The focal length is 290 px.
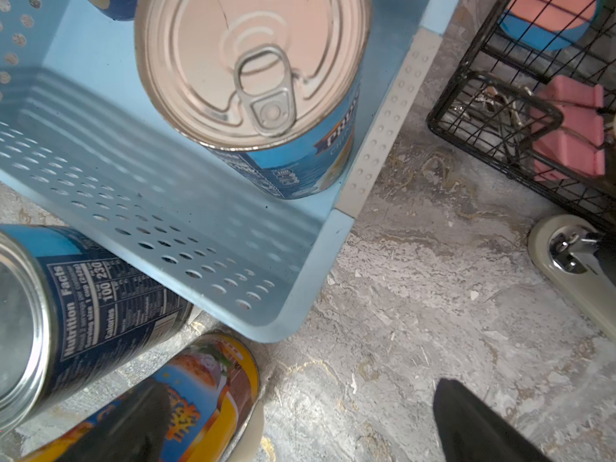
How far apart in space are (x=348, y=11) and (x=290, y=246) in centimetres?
14.1

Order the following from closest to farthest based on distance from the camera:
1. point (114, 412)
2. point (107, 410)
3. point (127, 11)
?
point (114, 412) → point (107, 410) → point (127, 11)

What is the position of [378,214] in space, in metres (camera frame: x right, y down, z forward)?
(0.049, -0.011, 0.207)

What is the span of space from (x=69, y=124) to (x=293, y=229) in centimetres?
20.5

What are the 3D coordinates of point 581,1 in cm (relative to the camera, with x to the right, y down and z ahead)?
(14.0, -11.0, 15.0)

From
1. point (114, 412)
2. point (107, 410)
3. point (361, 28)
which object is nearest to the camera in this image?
point (114, 412)

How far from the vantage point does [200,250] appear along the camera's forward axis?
0.19m

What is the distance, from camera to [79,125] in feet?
0.78

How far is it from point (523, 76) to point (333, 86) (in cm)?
17.1

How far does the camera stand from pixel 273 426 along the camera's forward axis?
0.700 feet

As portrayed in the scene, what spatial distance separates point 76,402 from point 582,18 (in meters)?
0.42

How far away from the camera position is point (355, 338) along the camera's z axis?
0.21 m

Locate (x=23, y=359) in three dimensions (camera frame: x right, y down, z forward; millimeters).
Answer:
(-116, 49, 118)

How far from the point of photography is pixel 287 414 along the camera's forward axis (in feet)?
0.70

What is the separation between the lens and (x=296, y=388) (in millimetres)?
212

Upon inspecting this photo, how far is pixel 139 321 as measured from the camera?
0.538ft

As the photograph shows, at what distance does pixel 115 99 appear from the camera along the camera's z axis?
0.771 ft

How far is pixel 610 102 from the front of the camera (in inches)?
6.80

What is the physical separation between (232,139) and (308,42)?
4.2 centimetres

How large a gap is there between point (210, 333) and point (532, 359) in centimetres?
21.9

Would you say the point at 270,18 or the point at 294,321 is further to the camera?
the point at 294,321

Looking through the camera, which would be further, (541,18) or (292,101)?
(541,18)

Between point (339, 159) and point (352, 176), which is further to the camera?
point (339, 159)
